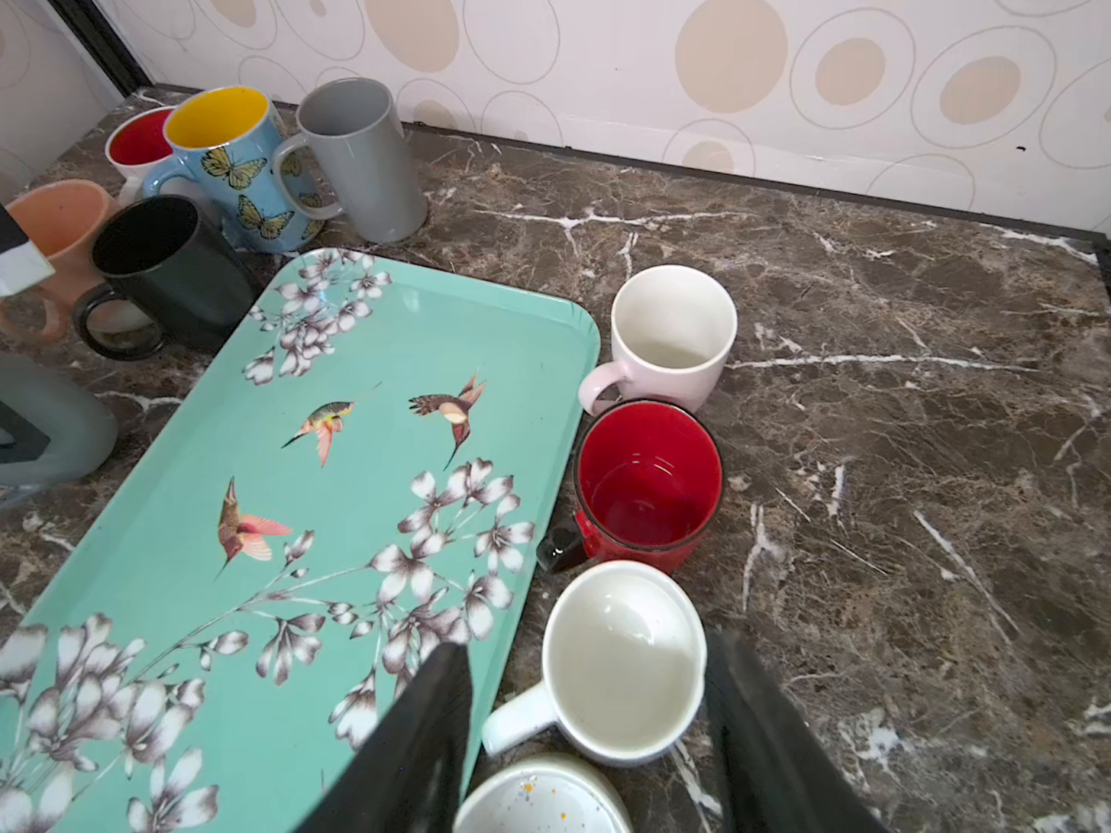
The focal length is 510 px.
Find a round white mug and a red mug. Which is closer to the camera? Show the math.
Round white mug: at (617, 691), depth: about 25.2 cm
Red mug: at (647, 462), depth: about 35.6 cm
Depths: 25.2 < 35.6
Closer to the camera: round white mug
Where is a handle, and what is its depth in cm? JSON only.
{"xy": [525, 713], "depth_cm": 24.8}
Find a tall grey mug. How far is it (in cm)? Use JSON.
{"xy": [353, 137], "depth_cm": 41.6}
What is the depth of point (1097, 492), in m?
0.371
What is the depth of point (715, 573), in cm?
35.0
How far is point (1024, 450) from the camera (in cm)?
38.8
